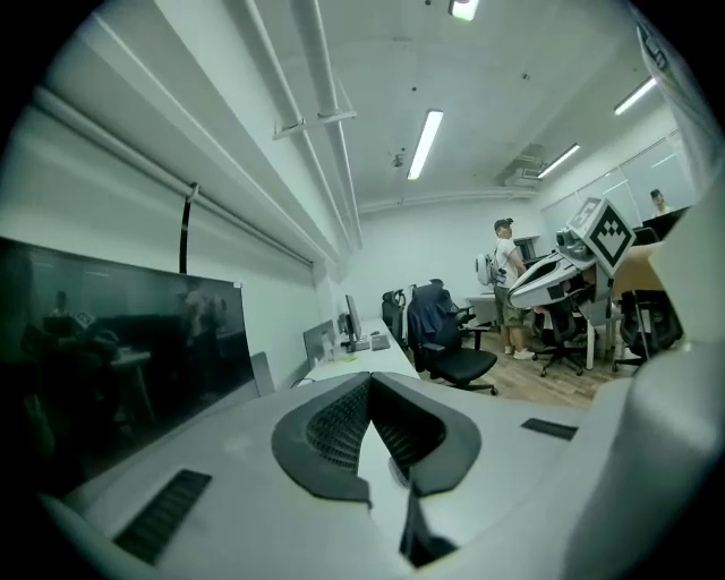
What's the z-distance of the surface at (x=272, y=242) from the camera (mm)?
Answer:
1287
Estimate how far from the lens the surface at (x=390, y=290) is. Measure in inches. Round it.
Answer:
124
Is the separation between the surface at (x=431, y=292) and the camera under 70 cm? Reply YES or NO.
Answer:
NO.
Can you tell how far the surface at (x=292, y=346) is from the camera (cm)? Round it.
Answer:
130
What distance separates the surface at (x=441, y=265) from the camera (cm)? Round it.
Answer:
318
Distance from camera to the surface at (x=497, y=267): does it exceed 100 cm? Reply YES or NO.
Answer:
YES.
